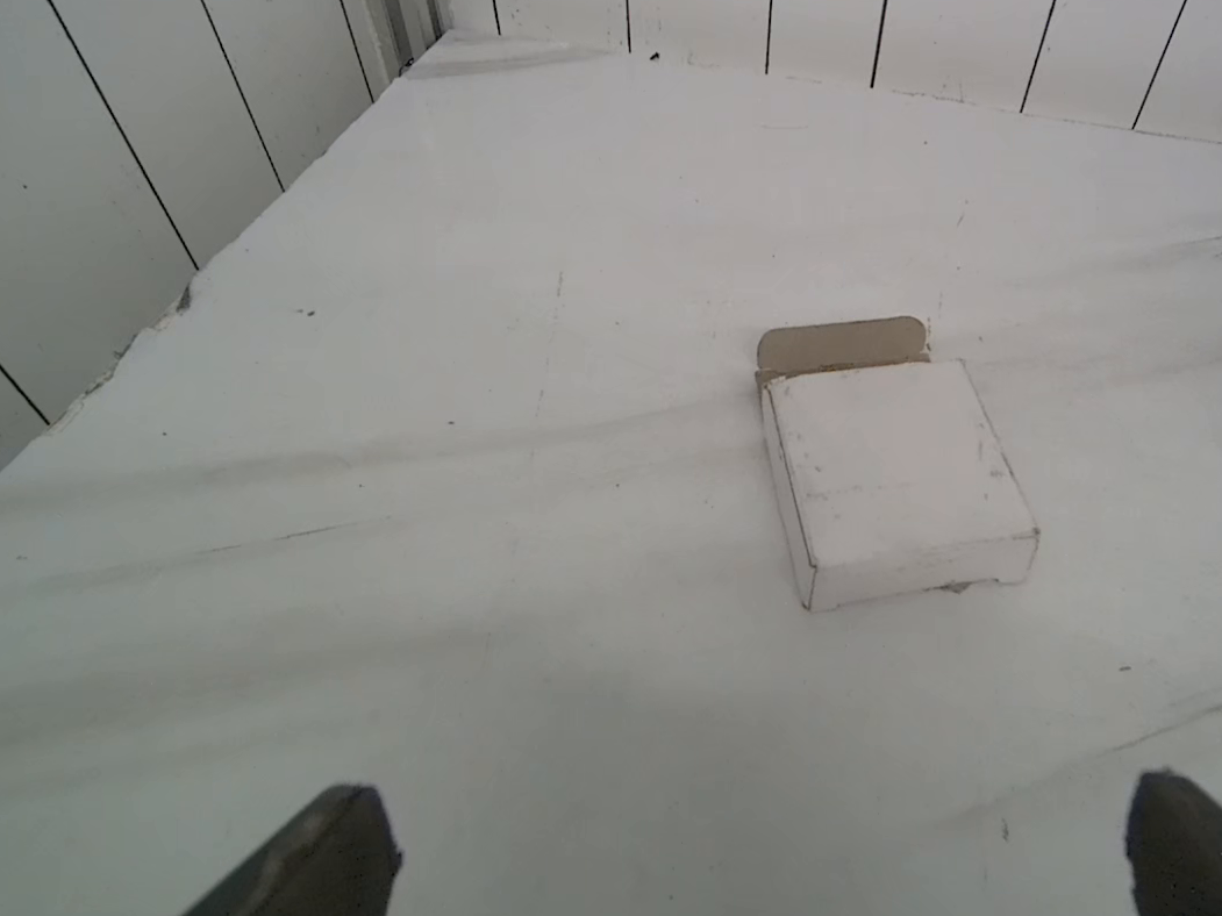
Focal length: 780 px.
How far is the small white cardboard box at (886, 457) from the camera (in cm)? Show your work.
Actual size ≈ 6.1 cm
Endpoints: (774, 474), (998, 441)
Apparent size = sqrt((998 - 774)^2 + (474 - 441)^2) = 226 px
Depth = focal length * actual size / apparent size = 780 * 6.1 / 226 = 21.1 cm
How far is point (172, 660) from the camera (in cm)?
18.4
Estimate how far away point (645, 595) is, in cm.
19.9
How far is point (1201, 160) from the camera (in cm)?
34.5
